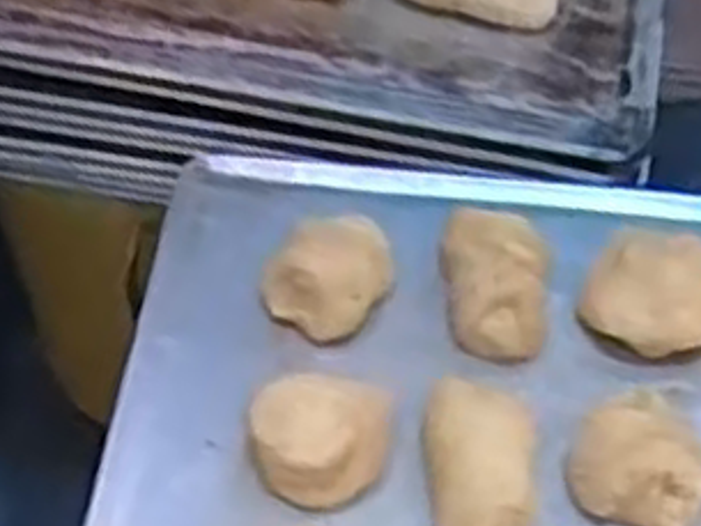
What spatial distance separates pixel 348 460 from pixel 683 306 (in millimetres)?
138

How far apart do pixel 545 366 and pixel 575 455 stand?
0.044 m

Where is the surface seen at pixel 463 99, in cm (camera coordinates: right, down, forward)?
(4.5, -6.5, 59.6)

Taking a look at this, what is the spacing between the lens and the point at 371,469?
509mm

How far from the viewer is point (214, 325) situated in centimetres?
56.2

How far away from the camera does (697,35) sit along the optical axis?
1.141 meters

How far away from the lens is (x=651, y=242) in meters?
0.543

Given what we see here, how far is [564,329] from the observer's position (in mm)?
557

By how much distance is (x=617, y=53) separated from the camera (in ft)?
2.005

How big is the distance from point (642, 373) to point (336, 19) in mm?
197

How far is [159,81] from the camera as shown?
0.597m

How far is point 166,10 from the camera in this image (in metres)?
0.617

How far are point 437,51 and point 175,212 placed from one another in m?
0.127

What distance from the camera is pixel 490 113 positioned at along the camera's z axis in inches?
22.71

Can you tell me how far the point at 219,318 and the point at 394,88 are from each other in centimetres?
11.9

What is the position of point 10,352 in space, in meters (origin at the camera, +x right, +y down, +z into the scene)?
(-0.228, 0.061, 1.000)

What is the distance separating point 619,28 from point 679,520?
22.2cm

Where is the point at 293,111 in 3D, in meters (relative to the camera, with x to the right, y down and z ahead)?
(-0.023, -0.061, 0.603)
